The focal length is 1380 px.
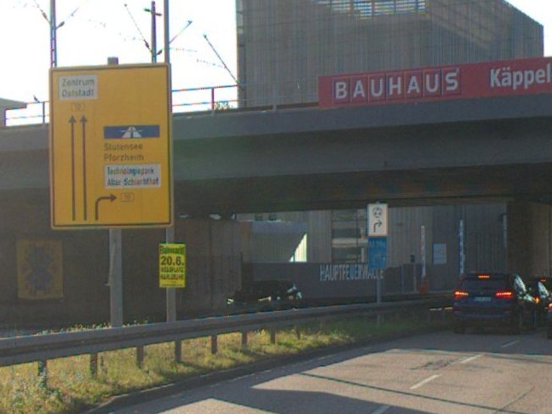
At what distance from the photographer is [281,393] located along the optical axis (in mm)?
19289

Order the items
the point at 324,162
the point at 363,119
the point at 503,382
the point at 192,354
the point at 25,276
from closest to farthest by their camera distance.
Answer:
the point at 503,382 → the point at 192,354 → the point at 363,119 → the point at 324,162 → the point at 25,276

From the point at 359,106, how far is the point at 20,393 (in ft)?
93.3

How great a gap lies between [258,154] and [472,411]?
31829 mm

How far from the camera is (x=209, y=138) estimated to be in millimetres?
49682

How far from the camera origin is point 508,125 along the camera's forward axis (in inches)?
1718

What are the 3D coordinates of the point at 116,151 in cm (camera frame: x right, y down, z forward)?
(-307, -102, 2707)

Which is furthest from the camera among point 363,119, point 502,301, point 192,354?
point 363,119

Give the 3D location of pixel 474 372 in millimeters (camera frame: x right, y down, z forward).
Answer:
(3478, 2775, 23884)

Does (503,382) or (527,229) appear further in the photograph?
(527,229)

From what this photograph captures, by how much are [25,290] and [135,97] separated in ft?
113

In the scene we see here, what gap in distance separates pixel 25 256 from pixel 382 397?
42.8m

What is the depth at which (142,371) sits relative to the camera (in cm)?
2053

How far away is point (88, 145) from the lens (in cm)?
2719

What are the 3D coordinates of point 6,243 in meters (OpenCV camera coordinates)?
(-11.26, 1.49, 58.93)

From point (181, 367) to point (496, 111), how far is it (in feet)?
71.9

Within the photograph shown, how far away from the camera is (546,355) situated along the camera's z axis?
2846cm

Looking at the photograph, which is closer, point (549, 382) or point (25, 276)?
point (549, 382)

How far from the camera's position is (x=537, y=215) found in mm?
63920

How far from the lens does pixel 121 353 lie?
20494 millimetres

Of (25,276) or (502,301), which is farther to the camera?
(25,276)

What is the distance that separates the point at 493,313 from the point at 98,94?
1590 cm

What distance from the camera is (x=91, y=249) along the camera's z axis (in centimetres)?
6524
